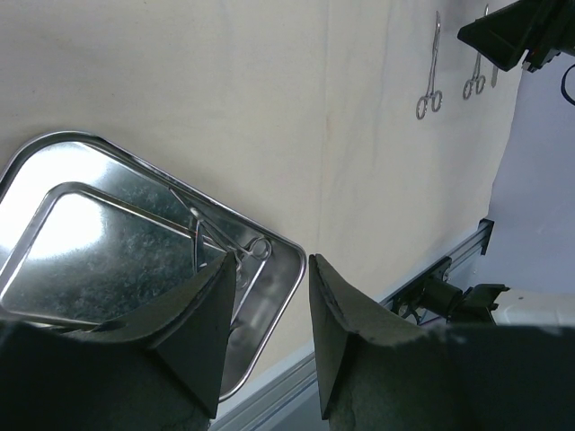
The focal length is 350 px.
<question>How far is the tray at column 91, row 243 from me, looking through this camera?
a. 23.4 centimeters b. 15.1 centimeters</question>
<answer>a</answer>
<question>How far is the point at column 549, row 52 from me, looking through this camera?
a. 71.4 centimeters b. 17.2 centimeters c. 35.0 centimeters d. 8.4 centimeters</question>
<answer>c</answer>
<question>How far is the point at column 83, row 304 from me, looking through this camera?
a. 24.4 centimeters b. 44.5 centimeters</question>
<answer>a</answer>
